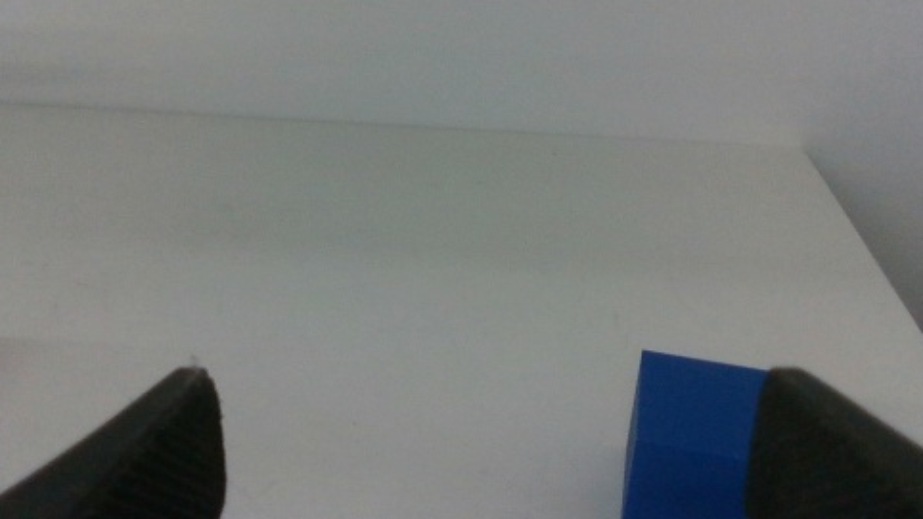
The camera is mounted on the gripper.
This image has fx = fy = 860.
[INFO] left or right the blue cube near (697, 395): right
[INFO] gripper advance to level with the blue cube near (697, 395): 159 millimetres
